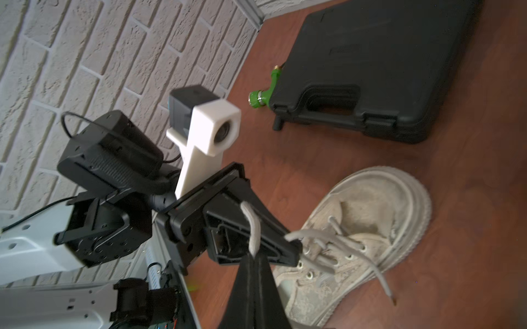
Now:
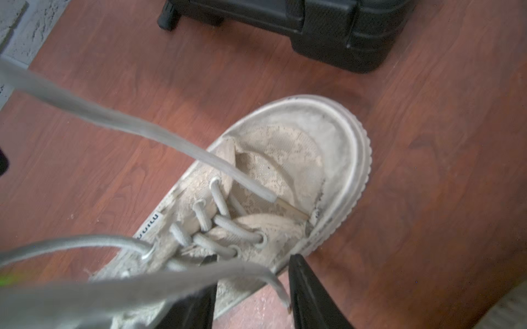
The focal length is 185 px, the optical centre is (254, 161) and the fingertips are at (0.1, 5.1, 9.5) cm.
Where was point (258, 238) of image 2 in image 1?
[362, 246]
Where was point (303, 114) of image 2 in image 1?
[375, 179]
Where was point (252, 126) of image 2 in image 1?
[347, 187]
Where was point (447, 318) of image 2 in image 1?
out of view
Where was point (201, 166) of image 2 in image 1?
[320, 210]
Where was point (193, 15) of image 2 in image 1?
[292, 121]
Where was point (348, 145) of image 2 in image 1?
[405, 193]
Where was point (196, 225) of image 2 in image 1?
[327, 239]
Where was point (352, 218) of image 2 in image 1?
[429, 238]
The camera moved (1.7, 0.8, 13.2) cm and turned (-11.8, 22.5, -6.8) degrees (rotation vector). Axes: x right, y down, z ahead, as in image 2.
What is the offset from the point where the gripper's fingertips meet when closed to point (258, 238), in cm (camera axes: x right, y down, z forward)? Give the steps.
Same point in image 1: (362, 246)
Lens distortion: small, but non-square pixels can throw off triangulation
Depth by eye ≈ 9.9 cm
Right of the camera ≈ 0.2 cm
Down from the camera ≈ 3.8 cm
Offset = (right, down, depth) − fingertips = (0.2, 3.8, 9.9) − (0.1, 5.1, 9.5) = (0.1, -1.3, 0.4) cm
Between the fingers? maybe
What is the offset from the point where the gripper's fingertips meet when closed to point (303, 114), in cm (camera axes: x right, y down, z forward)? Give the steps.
Same point in image 1: (375, 179)
Lens distortion: small, but non-square pixels can throw off triangulation
Depth by eye ≈ 10.5 cm
Right of the camera ≈ 2.8 cm
Down from the camera ≈ -2.5 cm
Offset = (right, down, depth) − fingertips = (2.8, -2.5, 10.5) − (0.1, 5.1, 9.5) = (2.7, -7.6, 1.0) cm
Between the fingers? no
